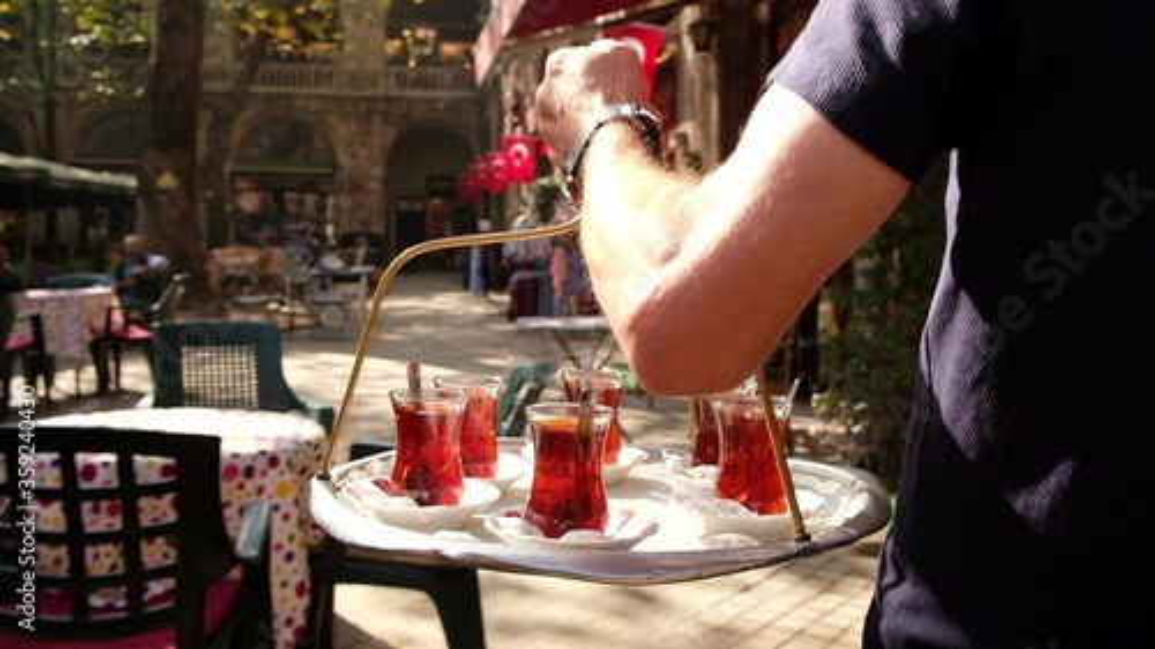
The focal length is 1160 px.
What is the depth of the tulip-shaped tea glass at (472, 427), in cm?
175.0
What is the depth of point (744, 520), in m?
1.380
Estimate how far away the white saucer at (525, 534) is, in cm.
133.6
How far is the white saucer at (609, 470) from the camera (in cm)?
176.8
